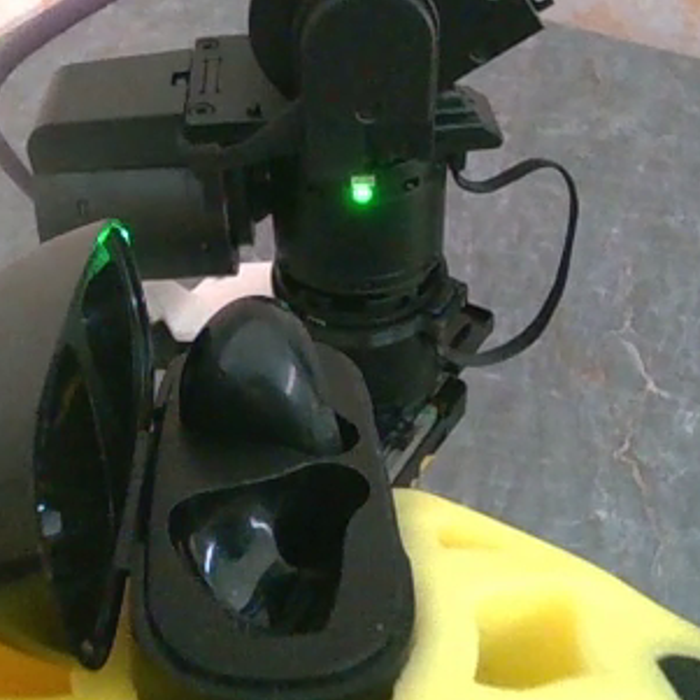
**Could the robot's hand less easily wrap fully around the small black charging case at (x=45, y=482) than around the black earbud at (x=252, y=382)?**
yes

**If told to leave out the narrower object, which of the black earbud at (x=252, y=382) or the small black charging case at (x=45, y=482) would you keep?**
the small black charging case

